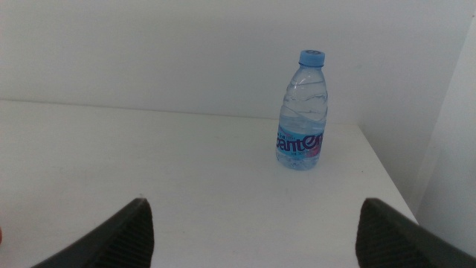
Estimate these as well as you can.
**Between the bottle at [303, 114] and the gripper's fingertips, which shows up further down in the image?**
the gripper's fingertips

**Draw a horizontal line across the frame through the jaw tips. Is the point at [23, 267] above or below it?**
below

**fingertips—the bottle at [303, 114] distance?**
34.3 cm

